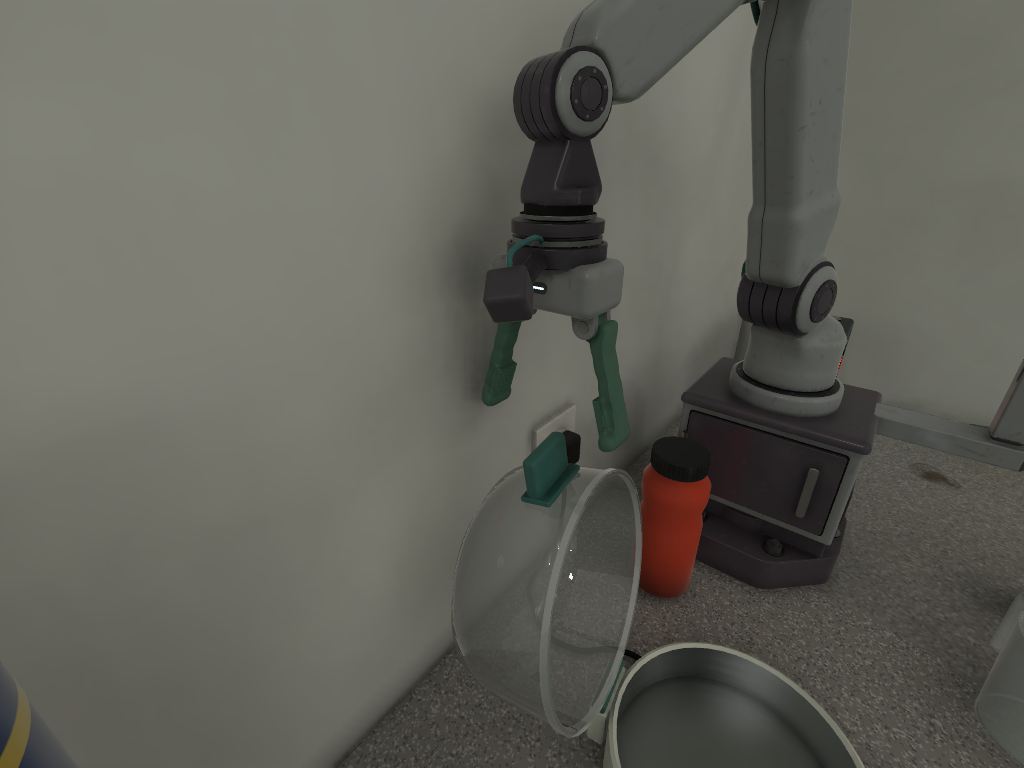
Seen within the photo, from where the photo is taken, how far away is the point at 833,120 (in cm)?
40.5

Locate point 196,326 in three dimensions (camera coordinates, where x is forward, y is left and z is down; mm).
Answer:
(238, 161, -29)

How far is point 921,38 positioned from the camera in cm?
85.1

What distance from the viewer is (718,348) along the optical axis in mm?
1093

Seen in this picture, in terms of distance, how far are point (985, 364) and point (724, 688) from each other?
3.153 ft

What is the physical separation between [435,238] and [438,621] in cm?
38.0

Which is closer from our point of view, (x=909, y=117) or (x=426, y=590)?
(x=426, y=590)

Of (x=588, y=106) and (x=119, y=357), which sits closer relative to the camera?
(x=119, y=357)

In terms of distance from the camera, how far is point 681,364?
901 mm

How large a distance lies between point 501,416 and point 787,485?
0.356 metres

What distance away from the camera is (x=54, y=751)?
0.110m

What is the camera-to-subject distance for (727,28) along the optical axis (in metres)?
0.649

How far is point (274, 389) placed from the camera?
10.99 inches

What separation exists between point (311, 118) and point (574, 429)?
435 millimetres

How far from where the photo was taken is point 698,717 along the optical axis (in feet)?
1.386

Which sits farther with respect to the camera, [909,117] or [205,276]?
[909,117]

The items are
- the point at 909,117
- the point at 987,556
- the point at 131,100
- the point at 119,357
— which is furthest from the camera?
the point at 909,117

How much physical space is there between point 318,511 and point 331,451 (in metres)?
0.045

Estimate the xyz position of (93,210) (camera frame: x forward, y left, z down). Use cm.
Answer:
(19.7, 17.6, -7.3)

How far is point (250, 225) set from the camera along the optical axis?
24.5 cm

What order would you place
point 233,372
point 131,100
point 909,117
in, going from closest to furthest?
point 131,100
point 233,372
point 909,117

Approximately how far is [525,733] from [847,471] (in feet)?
1.407

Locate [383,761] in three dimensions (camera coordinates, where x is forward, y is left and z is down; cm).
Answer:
(41.6, 11.5, 33.6)
